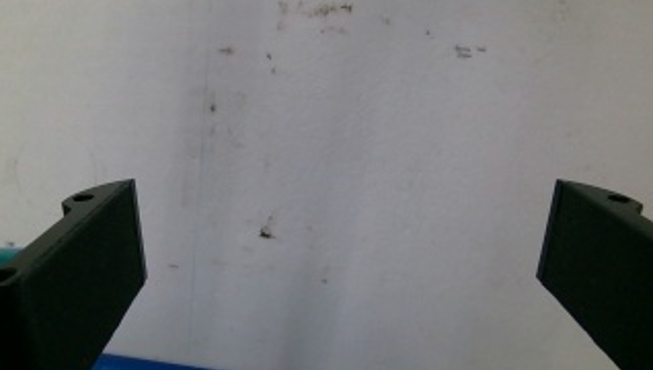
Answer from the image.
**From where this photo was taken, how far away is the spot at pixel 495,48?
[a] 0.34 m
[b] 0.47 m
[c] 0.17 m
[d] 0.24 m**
[d] 0.24 m

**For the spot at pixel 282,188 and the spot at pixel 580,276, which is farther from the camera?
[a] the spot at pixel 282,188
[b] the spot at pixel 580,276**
[a] the spot at pixel 282,188

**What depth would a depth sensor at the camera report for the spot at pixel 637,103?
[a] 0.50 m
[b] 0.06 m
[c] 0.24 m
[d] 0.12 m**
[c] 0.24 m

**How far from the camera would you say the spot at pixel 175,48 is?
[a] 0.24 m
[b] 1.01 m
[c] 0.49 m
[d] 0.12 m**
[a] 0.24 m

